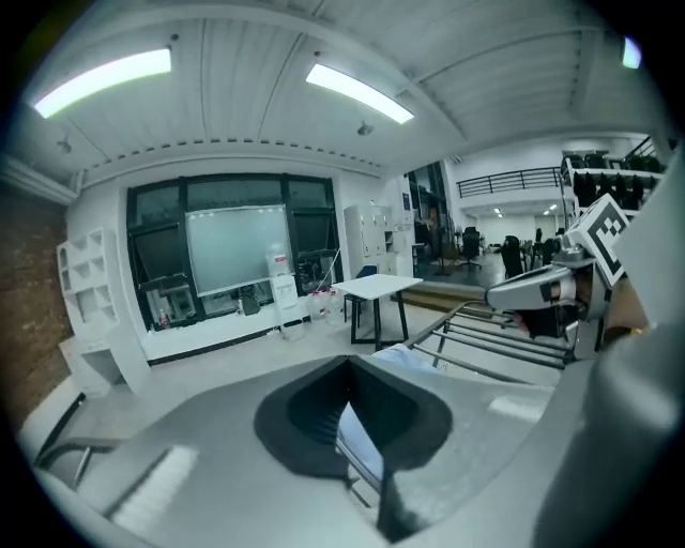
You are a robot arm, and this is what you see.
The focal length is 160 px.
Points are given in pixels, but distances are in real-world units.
how far the point at x=365, y=185 from the point at x=214, y=379

about 13.0 feet

Depth reading at the point at x=332, y=263?

about 10.6 feet

distance camera the point at x=335, y=127

about 5.9 feet

camera to the point at x=383, y=318 distance pls

about 7.8 feet

Estimate depth: the point at x=277, y=338.

about 6.9 feet

For this image, is the camera closer to the point at x=214, y=379 or not, when compared with the point at x=365, y=185?

yes

Where along the depth axis is the point at x=265, y=306, counting from the camera?

about 8.0 feet

Next, the distance between the point at x=335, y=127 and the point at x=265, y=306.

about 9.5 feet

